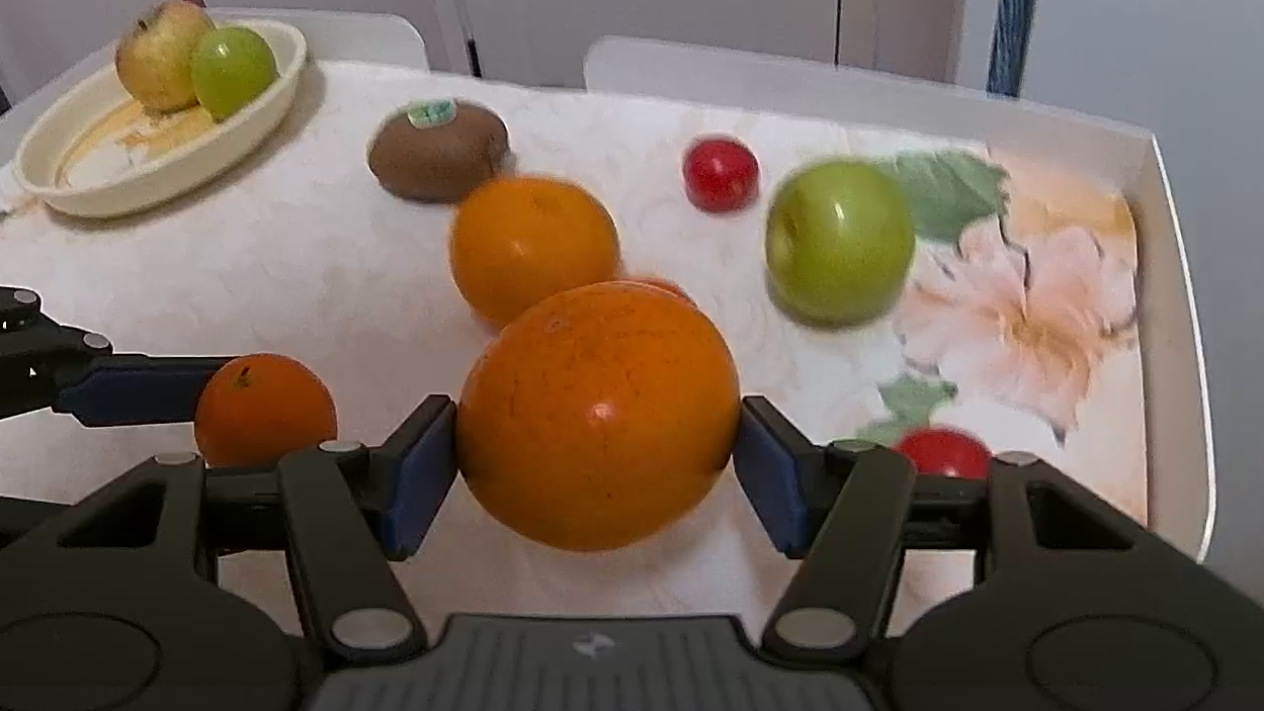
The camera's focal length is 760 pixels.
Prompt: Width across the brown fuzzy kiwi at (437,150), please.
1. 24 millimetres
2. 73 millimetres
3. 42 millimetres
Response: 3.

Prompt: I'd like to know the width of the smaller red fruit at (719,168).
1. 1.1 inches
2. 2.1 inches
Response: 1.

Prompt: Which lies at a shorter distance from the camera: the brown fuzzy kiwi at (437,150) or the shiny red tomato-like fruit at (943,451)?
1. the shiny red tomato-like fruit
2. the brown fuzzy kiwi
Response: 1.

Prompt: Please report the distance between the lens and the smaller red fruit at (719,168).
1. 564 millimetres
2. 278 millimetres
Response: 2.

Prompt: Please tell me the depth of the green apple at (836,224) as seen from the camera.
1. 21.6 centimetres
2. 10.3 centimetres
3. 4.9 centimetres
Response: 1.

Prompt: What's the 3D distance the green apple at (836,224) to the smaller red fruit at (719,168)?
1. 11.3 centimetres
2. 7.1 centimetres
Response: 2.

